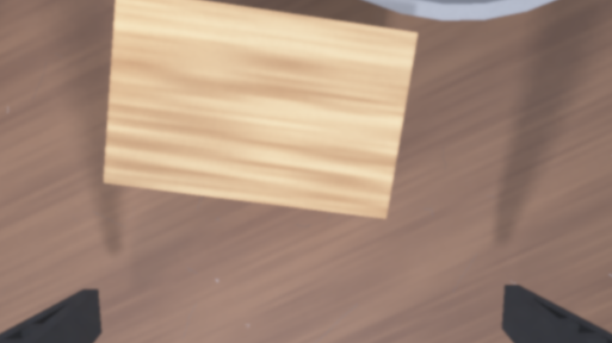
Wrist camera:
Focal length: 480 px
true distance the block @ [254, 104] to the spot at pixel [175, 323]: 8 cm
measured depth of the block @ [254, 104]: 9 cm
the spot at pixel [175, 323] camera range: 14 cm
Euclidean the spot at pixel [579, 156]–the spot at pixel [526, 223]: 2 cm
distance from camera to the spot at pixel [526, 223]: 14 cm
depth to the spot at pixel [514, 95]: 13 cm
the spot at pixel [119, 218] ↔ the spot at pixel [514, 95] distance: 11 cm
